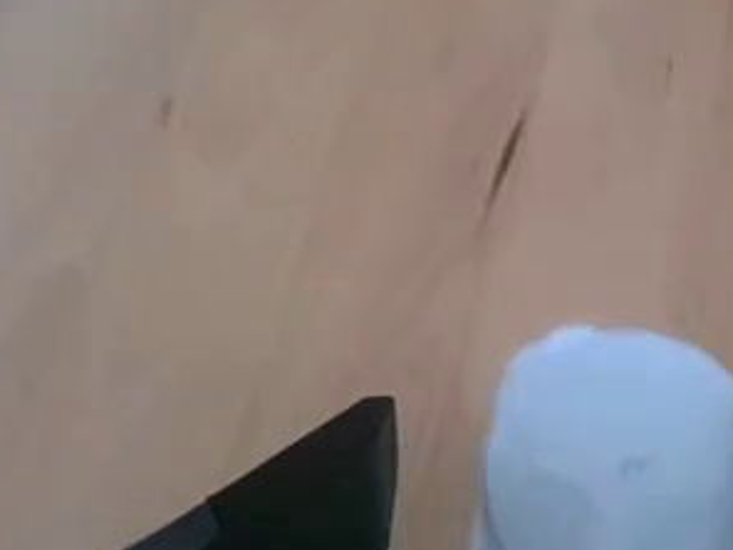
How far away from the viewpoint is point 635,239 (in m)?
0.197

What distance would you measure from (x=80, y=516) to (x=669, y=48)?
190 mm

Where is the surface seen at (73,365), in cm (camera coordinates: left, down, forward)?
(6.6, 2.1, 20.1)

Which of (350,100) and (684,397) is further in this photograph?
(350,100)

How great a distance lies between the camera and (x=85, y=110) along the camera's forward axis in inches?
8.85

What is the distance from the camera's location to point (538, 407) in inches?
4.19

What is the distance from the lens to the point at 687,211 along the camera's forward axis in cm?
19.8

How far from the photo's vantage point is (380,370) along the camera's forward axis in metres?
0.192

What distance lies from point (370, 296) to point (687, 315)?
79 mm

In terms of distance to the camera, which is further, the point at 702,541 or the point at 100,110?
the point at 100,110

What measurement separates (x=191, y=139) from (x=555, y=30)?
10.2 cm

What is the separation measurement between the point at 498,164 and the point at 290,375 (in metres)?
0.075

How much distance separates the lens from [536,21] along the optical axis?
0.222 meters

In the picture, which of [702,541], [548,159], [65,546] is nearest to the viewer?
[702,541]

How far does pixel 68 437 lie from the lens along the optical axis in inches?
7.69

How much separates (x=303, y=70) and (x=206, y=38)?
28 millimetres

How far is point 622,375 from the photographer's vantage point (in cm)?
10.5

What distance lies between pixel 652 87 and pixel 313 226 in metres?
0.099

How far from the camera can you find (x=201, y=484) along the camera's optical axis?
0.616 ft

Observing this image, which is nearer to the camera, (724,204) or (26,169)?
(724,204)

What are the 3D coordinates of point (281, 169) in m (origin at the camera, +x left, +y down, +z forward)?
(0.021, -0.027, 0.213)

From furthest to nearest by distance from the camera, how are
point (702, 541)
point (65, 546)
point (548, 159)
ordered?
point (548, 159), point (65, 546), point (702, 541)

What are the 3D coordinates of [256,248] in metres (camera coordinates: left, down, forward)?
(0.026, -0.006, 0.206)
